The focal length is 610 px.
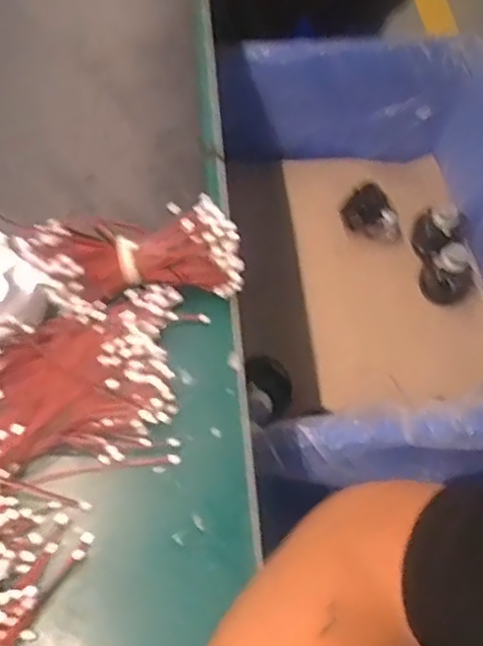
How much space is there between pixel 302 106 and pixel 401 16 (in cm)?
23.3

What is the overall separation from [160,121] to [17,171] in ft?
0.386

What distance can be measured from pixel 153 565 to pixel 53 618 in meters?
0.055

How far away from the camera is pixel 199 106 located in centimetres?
48.8

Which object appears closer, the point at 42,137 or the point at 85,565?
the point at 85,565

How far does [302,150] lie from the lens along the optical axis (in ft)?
3.068

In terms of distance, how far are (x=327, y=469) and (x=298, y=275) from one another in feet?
1.236

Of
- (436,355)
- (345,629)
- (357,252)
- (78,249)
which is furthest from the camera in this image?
(357,252)

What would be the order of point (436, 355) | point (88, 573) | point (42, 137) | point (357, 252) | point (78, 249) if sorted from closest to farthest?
point (88, 573)
point (78, 249)
point (42, 137)
point (436, 355)
point (357, 252)

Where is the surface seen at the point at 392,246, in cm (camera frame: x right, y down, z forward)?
(22.3, -11.4, 90.3)

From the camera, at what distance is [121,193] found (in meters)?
0.454

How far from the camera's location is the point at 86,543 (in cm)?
33.9

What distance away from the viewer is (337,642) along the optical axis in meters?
0.268

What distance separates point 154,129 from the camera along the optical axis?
48.8cm

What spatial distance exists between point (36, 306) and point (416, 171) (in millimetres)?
759

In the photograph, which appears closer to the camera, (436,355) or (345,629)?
(345,629)

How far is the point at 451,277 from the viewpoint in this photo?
2.676ft

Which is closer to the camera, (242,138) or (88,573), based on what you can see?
(88,573)

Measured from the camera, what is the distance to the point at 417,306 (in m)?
0.845

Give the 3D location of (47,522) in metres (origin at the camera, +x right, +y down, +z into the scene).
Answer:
(-0.106, 0.109, 0.342)

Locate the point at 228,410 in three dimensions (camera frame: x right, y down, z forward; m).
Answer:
(-0.008, 0.053, 0.376)

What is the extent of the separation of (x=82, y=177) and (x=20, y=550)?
0.268 metres

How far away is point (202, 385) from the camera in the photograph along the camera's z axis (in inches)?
15.16
